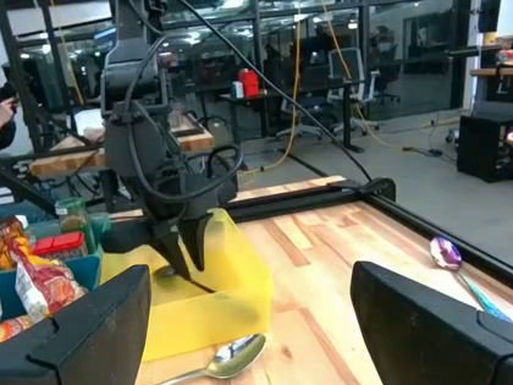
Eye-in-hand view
tool tip to the yellow tray at [198, 318], in tool frame
I need it in cm. Tell me briefly. Looks like 3.5 centimetres to the left, 18.4 centimetres down and 25.5 centimetres forward.
Determine if the end effector, advanced 30 centimetres along its pointing direction, would still be short of the spoon at [237, 355]. True or false? False
For the hand to aim right at the spoon at [237, 355], up or down according to its camera? Tell me briefly. The gripper should go down.
